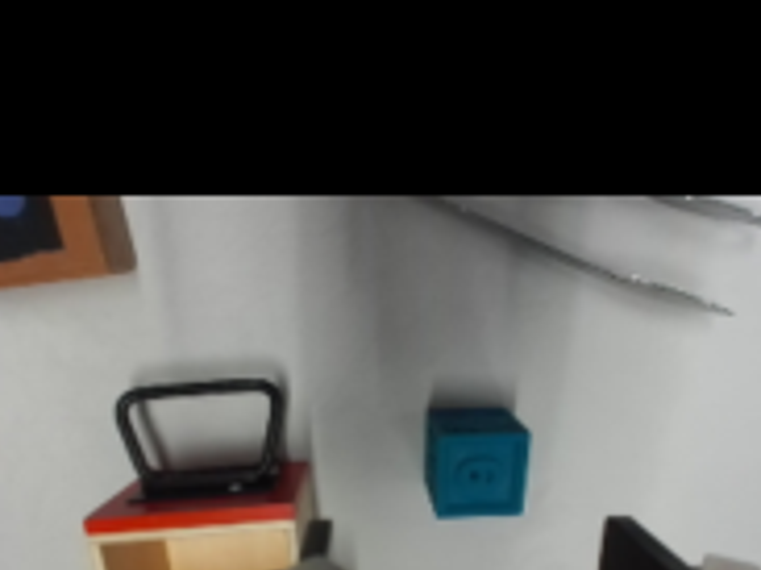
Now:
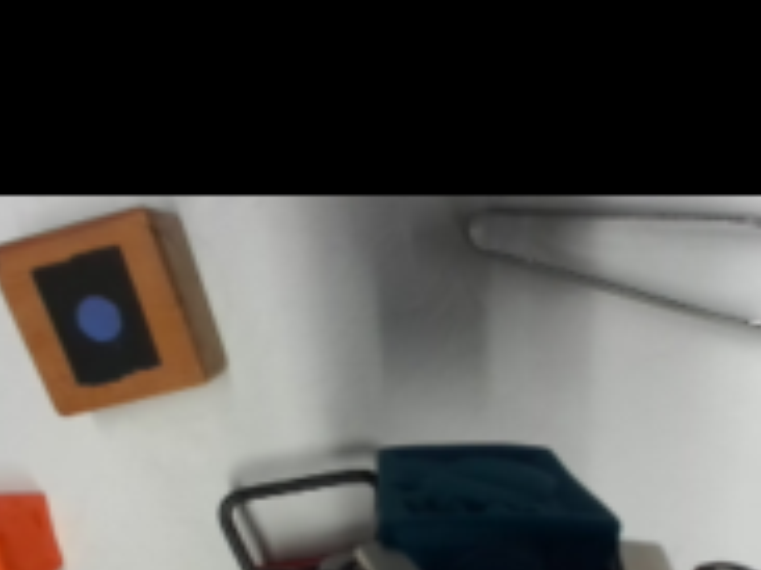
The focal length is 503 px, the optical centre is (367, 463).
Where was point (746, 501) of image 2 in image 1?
[607, 448]
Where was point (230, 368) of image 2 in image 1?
[140, 267]
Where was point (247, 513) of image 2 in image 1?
[145, 414]
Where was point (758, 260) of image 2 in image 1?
[632, 225]
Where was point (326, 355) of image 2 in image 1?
[236, 266]
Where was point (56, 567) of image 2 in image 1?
out of view
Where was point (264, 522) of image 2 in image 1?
[162, 425]
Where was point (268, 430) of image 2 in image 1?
[175, 335]
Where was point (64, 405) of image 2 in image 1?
out of view
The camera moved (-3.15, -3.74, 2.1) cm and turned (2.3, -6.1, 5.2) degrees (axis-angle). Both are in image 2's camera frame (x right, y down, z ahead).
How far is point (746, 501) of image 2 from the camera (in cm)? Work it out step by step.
In image 1: (607, 448)
Lens distortion: small
With the camera's turn undone = (607, 448) rotated by (-2.3, 6.1, -5.2) degrees = (674, 442)
Disparity in x = 674 − 746 = -72 px
Pixels from centre = 674 − 367 = 307 px
Depth = (focal length × move right − pixels from centre × move ahead) ÷ disparity = (503 × (-3.15) − 307 × 2.1) ÷ (-72) = (-1584.45 − 644.7) ÷ (-72) = -2229.15 ÷ (-72) = 31.0 cm
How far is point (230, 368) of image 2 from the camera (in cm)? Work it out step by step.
In image 1: (140, 267)
Lens distortion: small
With the camera's turn undone = (140, 267) rotated by (-2.3, 6.1, -5.2) degrees = (189, 315)
Disparity in y = 315 − 368 = -53 px
Pixels from centre = 315 − 463 = -148 px
Depth = (focal length × move down − pixels from centre × move ahead) ÷ disparity = (503 × (-3.74) − (-148) × 2.1) ÷ (-53) = (-1881.22 − (-310.8)) ÷ (-53) = -1570.42 ÷ (-53) = 29.6 cm
